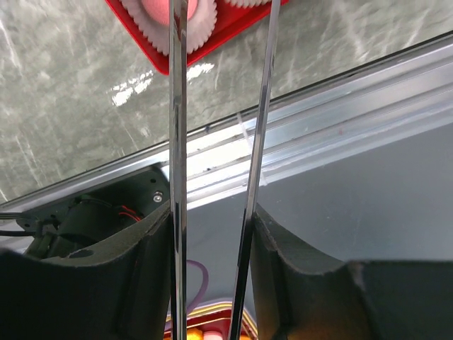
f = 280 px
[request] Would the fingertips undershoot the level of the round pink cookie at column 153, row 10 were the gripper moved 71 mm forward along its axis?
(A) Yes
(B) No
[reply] A
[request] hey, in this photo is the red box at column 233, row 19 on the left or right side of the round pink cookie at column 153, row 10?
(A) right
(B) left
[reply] A
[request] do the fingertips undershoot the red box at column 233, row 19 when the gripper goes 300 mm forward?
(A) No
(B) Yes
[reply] A
